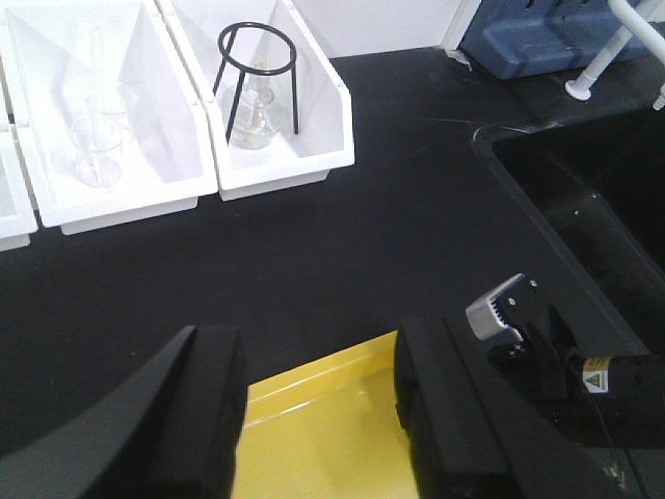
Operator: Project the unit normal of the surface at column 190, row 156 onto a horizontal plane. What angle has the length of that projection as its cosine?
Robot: 5 degrees
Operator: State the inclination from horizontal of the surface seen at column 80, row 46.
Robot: 87 degrees
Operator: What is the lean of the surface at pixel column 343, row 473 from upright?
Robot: 89 degrees
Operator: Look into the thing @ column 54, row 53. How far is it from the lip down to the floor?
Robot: 107 millimetres
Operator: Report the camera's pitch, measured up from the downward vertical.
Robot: 36 degrees
